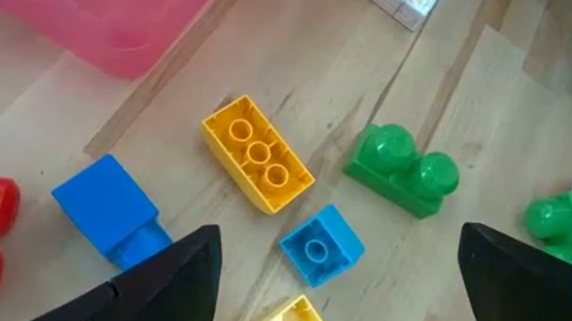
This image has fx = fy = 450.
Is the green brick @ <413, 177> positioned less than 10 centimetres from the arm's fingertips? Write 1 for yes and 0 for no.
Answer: 0
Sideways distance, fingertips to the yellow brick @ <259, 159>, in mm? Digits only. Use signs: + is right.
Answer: -36
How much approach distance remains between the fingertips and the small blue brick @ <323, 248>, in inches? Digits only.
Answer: 4.6
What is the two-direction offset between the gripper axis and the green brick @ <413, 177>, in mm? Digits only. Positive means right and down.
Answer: [54, 44]
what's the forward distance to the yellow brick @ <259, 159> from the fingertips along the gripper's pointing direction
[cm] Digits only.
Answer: 14.4
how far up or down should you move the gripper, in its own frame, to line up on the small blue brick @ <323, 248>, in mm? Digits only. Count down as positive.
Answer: 71
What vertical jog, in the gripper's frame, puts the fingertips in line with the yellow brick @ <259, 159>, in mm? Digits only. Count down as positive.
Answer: 30
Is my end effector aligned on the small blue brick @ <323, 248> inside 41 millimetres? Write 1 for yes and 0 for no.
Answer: 0
